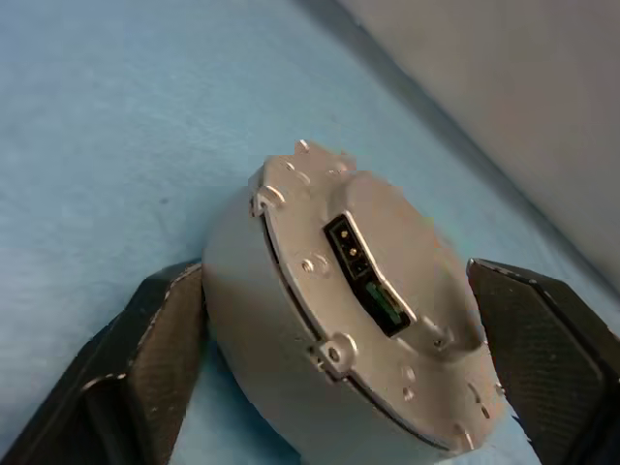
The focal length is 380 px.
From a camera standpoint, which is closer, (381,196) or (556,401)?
(556,401)

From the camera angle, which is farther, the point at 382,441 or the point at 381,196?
the point at 381,196

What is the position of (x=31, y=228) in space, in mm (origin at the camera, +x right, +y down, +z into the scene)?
(-65, -2, 88)

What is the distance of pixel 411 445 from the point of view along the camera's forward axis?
0.250 ft

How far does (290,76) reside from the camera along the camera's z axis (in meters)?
0.227

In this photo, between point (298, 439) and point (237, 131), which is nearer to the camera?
point (298, 439)

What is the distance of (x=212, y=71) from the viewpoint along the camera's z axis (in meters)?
0.173

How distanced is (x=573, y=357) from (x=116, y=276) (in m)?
0.099

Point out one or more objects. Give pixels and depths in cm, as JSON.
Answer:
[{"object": "motor housing", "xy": [338, 328], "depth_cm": 7.5}]

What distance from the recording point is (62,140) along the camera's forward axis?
0.345ft

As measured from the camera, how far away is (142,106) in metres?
0.132

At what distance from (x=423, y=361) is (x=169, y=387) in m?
0.055

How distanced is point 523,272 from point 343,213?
0.139ft

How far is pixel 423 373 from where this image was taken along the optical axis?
0.279 ft

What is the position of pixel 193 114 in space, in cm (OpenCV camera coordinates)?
(-4.5, -4.7, 14.8)

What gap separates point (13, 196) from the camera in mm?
89

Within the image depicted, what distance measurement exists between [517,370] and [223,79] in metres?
0.162

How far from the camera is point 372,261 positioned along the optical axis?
0.088 metres
